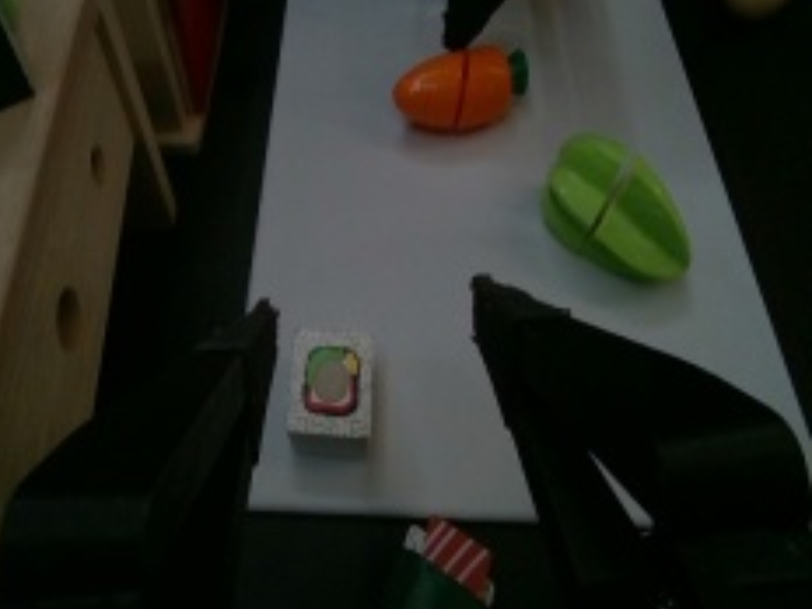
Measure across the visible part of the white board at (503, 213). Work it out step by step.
Actual span: about 25.1 cm
Edge pixels: (260, 213), (729, 213)
Span in pixels = 729 - 260 = 469 px
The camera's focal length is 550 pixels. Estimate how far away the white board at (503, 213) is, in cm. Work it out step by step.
Distance = focal length * actual span / span in pixels = 550 * 25.1 / 469 = 29.4 cm
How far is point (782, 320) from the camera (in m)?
0.267
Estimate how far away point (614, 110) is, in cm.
32.3
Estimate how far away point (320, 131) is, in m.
0.314
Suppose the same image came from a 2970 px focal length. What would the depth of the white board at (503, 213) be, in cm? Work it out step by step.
Distance = focal length * actual span / span in pixels = 2970 * 25.1 / 469 = 158.9 cm
